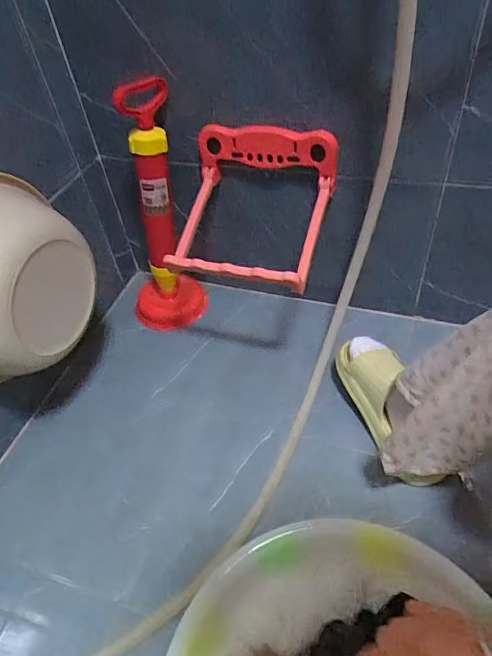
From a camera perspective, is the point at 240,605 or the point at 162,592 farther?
the point at 162,592

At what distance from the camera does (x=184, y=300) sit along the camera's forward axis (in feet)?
3.15

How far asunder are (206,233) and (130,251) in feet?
0.62

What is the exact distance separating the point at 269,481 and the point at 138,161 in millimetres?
545

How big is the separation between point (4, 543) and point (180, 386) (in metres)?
0.35

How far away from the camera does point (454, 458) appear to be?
0.56 metres

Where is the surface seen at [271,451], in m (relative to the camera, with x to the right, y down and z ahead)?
(0.040, 0.197, 0.735)

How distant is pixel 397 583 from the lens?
0.51 meters

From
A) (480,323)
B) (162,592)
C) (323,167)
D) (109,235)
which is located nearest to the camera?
(480,323)

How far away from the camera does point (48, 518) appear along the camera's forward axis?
68.3 cm

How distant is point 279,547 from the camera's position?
537 millimetres

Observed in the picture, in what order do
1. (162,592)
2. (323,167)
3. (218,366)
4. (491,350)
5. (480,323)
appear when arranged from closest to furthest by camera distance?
(491,350) < (480,323) < (162,592) < (323,167) < (218,366)

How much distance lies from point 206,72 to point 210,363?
49.5 centimetres

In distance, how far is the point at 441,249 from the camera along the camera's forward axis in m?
0.76

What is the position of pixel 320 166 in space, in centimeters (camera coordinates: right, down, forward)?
(11.6, -25.2, 72.4)

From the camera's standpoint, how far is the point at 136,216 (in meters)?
0.98

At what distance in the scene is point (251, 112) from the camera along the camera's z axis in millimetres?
878

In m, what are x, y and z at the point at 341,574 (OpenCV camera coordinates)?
(0.109, 0.281, 0.527)

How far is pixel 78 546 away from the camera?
65.3cm

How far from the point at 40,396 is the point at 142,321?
235 millimetres

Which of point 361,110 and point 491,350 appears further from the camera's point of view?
point 361,110

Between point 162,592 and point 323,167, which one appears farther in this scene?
point 323,167

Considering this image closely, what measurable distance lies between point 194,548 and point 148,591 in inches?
3.07
